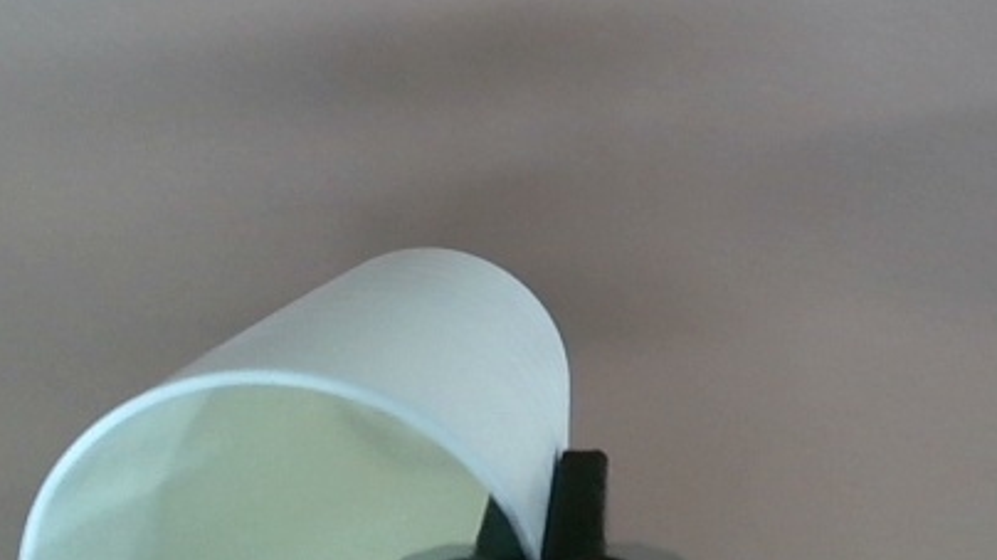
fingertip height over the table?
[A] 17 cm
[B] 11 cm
[A] 17 cm
